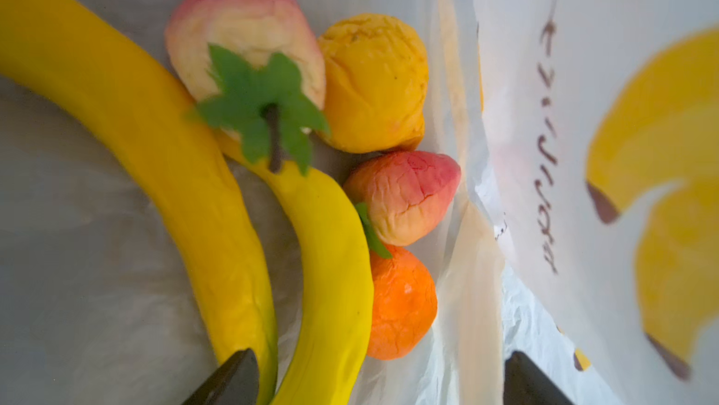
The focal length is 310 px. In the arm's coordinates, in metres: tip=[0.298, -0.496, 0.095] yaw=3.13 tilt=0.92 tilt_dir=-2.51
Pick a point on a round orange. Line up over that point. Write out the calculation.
Round orange: at (404, 311)
Spot straight below the gripper: (283, 327)
Offset right in the picture ≈ 0.065 m
Offset up in the picture ≈ -0.006 m (measured parallel to the ground, though from here the point appears above the landing spot)
Picture right, in the arm's axes = (cos(yaw), sin(yaw)) = (cos(3.13), sin(3.13)) = (-1.000, 0.012)
Picture up, in the arm's axes = (-sin(yaw), cos(yaw)) = (-0.012, -1.000)
Move = offset right * picture right + offset up * picture up = 0.065 * (-1.000, 0.012) + (-0.006) * (-0.012, -1.000) = (-0.065, 0.007) m
Goal = tip + move = (0.298, -0.496) + (-0.065, 0.007) = (0.233, -0.489) m
Length of the move = sqrt((-0.065)^2 + 0.007^2) = 0.065 m
Lined up to begin with (within 0.02 m)? 0.065 >= 0.02, so no
